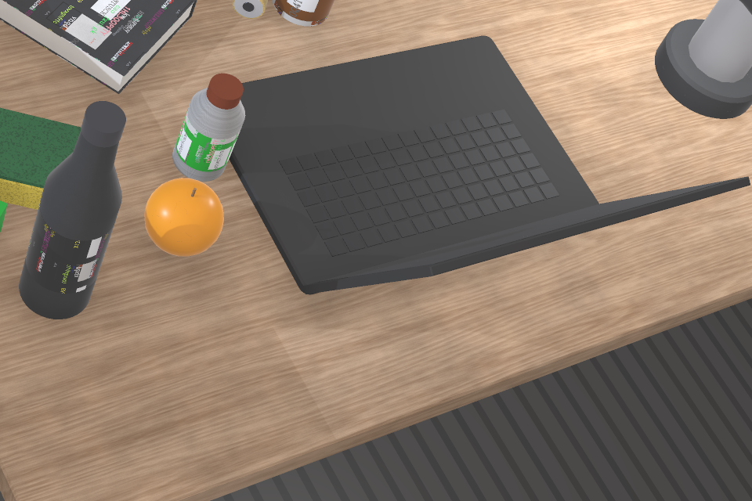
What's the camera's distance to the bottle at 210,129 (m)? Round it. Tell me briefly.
Maybe 1.4 m.
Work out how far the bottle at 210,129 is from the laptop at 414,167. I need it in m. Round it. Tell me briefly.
They're about 0.2 m apart.
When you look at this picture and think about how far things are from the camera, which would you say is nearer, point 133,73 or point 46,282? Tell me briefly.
I'd say point 46,282.
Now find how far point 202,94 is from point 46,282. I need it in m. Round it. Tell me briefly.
Just about 0.2 m.
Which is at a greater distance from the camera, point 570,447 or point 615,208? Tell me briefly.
Point 570,447 is further away.
